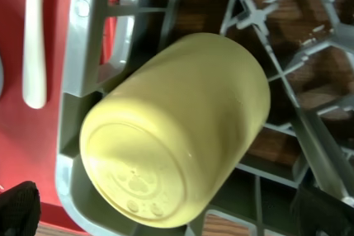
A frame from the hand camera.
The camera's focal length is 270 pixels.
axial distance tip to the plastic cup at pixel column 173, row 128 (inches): 0.3
